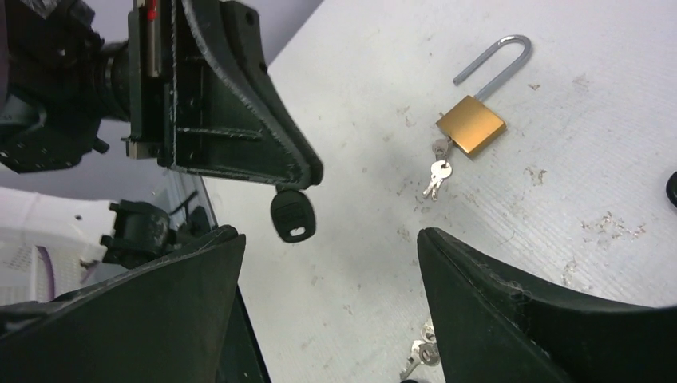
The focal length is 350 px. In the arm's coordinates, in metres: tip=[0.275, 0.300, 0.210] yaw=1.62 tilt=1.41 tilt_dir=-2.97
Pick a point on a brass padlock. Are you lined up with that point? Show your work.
Brass padlock: pixel (471, 124)
Spot straight below the gripper: (473, 305)
Error right in the image ≈ 0.034 m
Error up in the image ≈ 0.170 m
Image right, in the arm's axes = (cos(yaw), sin(yaw)) = (cos(1.62), sin(1.62)) = (-0.049, 0.999)
Image up, in the arm's axes = (-sin(yaw), cos(yaw)) = (-0.999, -0.049)
Move = error right × image right + error up × image up = 0.034 × (-0.049, 0.999) + 0.170 × (-0.999, -0.049) = (-0.171, 0.026) m
New position = tip + move = (0.275, 0.300) + (-0.171, 0.026) = (0.104, 0.326) m
Length of the move = √((-0.171)² + 0.026²) = 0.173 m
Lined up (within 0.02 m)? 0.173 ≥ 0.02, so no
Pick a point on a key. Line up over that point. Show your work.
Key: pixel (441, 169)
Spot straight below the gripper: (473, 305)
Error right in the image ≈ -0.007 m
Error up in the image ≈ 0.137 m
Image right, in the arm's axes = (cos(yaw), sin(yaw)) = (cos(1.62), sin(1.62)) = (-0.049, 0.999)
Image up, in the arm's axes = (-sin(yaw), cos(yaw)) = (-0.999, -0.049)
Move = error right × image right + error up × image up = -0.007 × (-0.049, 0.999) + 0.137 × (-0.999, -0.049) = (-0.137, -0.014) m
New position = tip + move = (0.275, 0.300) + (-0.137, -0.014) = (0.138, 0.286) m
Length of the move = √((-0.137)² + (-0.014)²) = 0.138 m
Lined up to begin with (within 0.02 m)? 0.138 ≥ 0.02, so no
